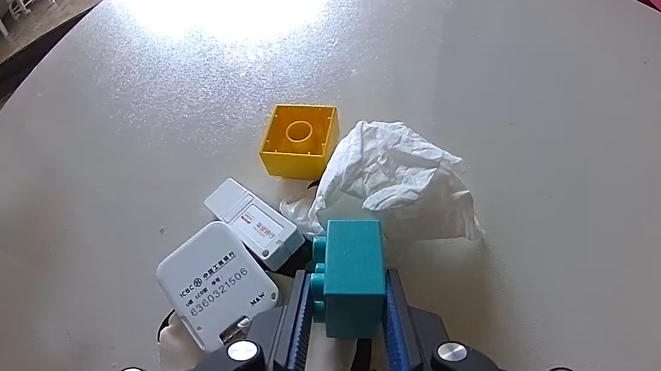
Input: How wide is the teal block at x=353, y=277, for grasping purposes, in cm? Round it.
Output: Just about 2 cm.
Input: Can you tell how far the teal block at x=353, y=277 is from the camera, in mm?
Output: It's 112 mm away.
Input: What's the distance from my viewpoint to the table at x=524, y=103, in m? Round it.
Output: That's 0.20 m.
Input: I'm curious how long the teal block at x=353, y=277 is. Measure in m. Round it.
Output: Roughly 0.04 m at its longest.
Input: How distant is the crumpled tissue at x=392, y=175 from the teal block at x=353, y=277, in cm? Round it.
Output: I'd say 5 cm.
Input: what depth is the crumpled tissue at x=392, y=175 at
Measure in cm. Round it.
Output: 14 cm.
